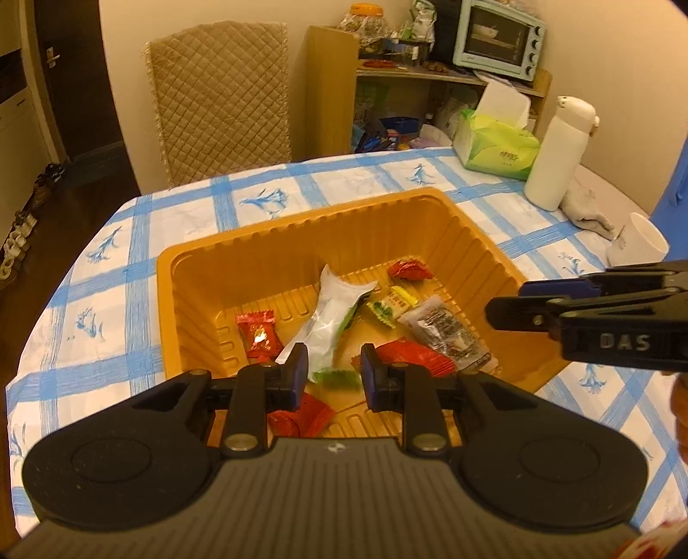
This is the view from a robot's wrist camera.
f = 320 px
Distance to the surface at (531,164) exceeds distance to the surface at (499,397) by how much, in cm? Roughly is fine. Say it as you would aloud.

thirty-seven centimetres

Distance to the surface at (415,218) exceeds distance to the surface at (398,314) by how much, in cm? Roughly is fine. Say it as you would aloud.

four centimetres

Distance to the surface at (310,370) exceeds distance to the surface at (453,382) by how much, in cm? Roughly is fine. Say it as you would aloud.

thirteen centimetres

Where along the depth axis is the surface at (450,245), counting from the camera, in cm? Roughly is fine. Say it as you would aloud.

thirty centimetres

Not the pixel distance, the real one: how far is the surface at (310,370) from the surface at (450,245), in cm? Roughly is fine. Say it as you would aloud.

eighteen centimetres

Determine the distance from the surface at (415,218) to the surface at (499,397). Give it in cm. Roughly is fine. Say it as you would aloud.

twenty-five centimetres

